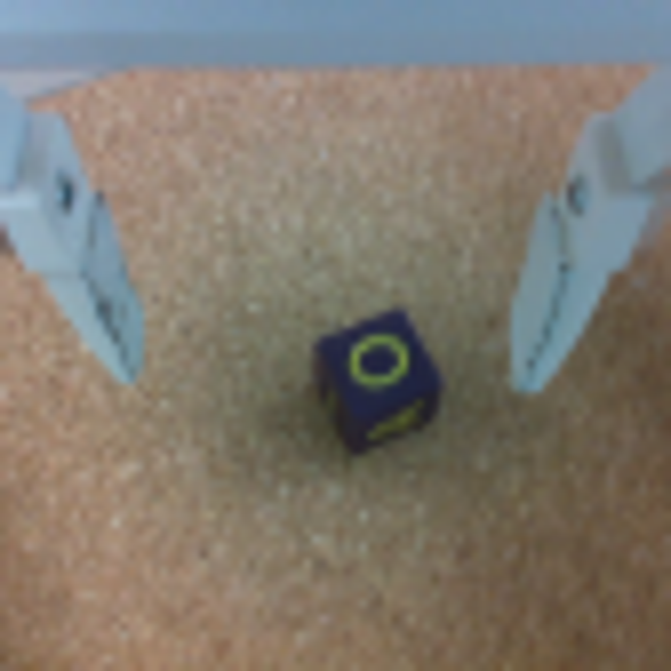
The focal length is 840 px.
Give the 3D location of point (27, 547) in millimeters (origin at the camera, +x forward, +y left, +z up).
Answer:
(296, 110, -74)

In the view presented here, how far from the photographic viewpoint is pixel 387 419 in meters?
0.30

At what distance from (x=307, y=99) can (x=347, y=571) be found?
8.85 inches

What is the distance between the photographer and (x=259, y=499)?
1.010 ft

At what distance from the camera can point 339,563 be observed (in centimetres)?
29.8

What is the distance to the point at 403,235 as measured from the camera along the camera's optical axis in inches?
14.50

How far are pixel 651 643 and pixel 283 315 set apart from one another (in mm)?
181

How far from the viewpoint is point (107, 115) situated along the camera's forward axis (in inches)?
15.51

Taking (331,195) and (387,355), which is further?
(331,195)

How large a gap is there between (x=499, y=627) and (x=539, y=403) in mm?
88

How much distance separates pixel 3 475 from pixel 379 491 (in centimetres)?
13.7

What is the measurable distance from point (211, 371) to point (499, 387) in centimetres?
11.4

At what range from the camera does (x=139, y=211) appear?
36.9 cm

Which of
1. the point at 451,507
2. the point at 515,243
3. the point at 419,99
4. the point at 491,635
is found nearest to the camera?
the point at 491,635

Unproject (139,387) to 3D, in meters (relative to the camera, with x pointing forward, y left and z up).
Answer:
(0.328, 0.079, -0.020)

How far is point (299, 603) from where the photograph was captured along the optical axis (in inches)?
11.43

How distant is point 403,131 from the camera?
0.40m

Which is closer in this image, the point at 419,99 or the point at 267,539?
the point at 267,539

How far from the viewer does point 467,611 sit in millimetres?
291

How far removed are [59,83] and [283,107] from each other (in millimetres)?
107

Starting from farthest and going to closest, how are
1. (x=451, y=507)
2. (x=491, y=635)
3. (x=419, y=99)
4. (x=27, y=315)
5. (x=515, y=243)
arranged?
(x=419, y=99), (x=515, y=243), (x=27, y=315), (x=451, y=507), (x=491, y=635)

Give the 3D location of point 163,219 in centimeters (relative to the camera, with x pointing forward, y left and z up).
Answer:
(36.7, 7.9, 5.1)

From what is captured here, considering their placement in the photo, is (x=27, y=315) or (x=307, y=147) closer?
(x=27, y=315)
